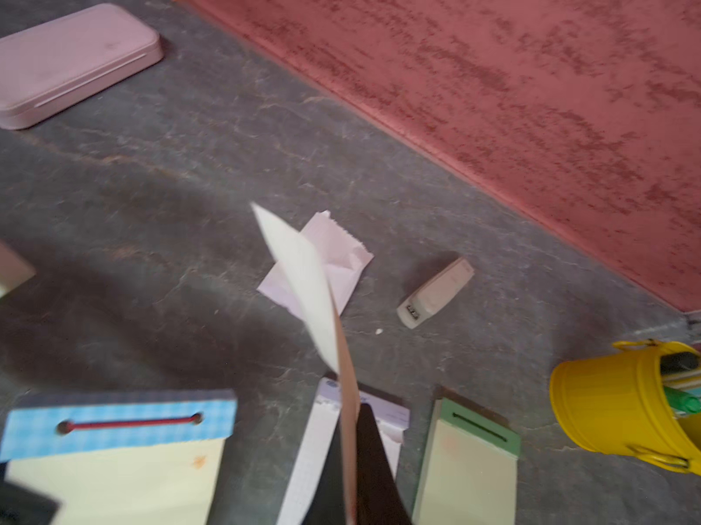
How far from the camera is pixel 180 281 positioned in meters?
0.296

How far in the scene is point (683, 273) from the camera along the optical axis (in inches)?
18.20

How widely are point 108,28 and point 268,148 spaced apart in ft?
0.777

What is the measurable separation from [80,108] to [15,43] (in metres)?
0.080

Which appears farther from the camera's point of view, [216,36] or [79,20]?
[216,36]

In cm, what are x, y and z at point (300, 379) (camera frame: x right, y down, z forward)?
(-4.9, 10.5, 28.7)

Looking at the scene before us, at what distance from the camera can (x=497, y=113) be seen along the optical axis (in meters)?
0.408

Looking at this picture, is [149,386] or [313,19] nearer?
[149,386]

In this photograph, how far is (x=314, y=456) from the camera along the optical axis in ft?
0.837

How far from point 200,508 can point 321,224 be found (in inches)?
10.48

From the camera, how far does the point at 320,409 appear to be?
0.270 metres

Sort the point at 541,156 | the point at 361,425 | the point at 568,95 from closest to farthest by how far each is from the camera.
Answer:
the point at 361,425, the point at 568,95, the point at 541,156

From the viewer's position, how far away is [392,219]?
0.400 m

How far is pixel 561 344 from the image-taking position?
391mm

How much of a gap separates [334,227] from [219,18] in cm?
40.7

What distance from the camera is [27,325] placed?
0.818ft

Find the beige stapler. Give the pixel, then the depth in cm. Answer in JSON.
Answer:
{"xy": [435, 292], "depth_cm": 31.6}

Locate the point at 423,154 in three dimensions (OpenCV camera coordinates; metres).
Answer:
(0.118, -0.162, 0.471)
